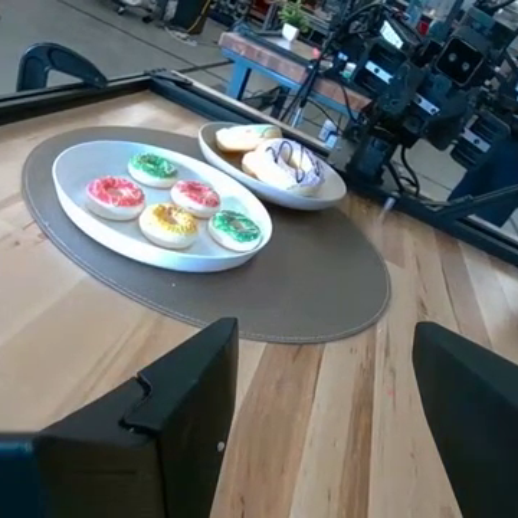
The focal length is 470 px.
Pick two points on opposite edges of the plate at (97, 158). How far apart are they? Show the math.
Physical size ~ 19.3 cm
Edges: (53, 172), (266, 243)
Apparent size = sqrt((266 - 53)**2 + (243 - 172)**2) = 225 px
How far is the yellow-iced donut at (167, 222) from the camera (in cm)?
40.5
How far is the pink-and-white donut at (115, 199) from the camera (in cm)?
39.4
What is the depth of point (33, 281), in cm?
31.2
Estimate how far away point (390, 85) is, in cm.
56.5
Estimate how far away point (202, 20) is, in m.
4.58
